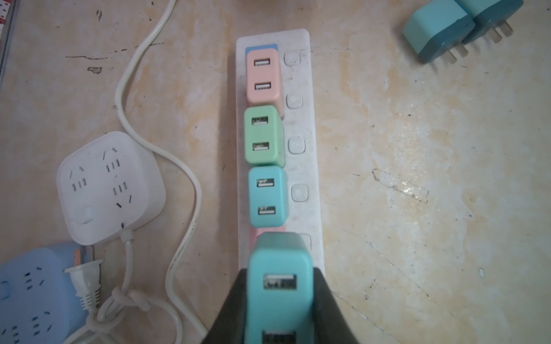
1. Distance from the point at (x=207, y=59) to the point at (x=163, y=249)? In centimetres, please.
Approx. 22 cm.
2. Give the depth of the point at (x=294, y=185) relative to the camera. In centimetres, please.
Approx. 18 cm.
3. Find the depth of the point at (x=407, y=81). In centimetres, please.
Approx. 21 cm.
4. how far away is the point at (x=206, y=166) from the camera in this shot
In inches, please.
Approx. 9 in.
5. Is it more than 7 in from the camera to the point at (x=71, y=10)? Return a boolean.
True
